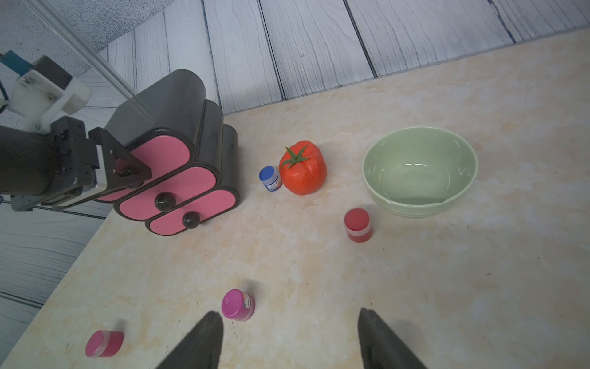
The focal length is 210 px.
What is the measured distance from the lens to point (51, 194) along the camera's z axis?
196 millimetres

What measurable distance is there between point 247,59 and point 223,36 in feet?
0.218

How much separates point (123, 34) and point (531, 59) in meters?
0.866

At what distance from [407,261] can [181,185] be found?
33.7 cm

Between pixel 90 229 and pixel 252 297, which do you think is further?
pixel 90 229

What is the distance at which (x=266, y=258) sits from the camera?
317 mm

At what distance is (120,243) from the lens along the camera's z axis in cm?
48.2

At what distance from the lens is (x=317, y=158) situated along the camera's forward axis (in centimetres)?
30.4

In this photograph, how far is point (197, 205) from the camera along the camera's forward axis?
36.4 cm

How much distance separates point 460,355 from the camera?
0.188m

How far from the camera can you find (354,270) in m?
0.260

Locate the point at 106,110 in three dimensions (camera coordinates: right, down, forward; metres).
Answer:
(-0.561, -0.240, 0.626)

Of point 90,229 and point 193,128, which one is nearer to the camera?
point 193,128

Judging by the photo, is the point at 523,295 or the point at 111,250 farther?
the point at 111,250

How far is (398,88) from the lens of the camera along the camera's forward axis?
15.74 inches

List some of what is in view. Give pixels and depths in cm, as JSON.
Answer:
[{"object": "green bowl", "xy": [460, 179], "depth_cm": 22.5}]

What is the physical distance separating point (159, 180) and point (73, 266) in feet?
1.394

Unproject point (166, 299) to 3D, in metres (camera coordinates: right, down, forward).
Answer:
(-0.210, 0.163, 0.348)
